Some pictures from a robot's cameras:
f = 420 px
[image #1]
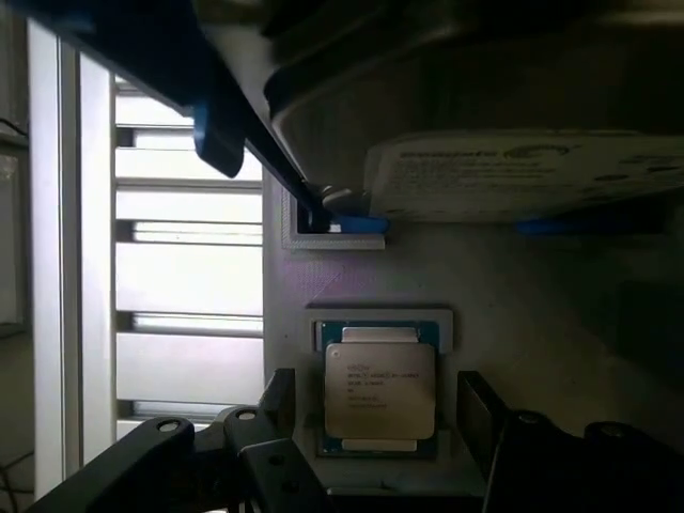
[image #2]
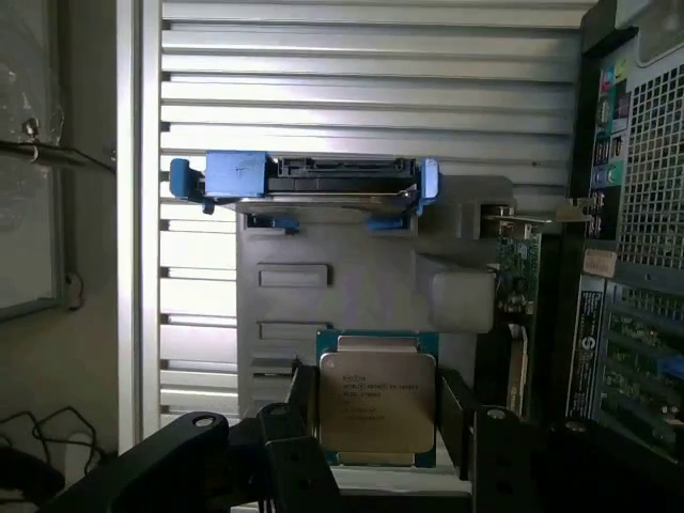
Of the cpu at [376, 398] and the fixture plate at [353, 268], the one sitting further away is the fixture plate.
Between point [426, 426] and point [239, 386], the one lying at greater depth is point [239, 386].
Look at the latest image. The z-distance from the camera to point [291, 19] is 33 cm.
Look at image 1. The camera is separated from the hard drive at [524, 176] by 7 cm.
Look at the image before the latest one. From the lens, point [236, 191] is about 18 cm away.
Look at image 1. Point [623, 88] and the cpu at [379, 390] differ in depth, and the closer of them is point [623, 88].
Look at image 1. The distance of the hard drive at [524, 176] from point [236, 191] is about 13 cm.
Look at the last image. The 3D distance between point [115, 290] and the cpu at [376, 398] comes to 123 cm.
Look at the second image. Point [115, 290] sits 118 cm from the camera.
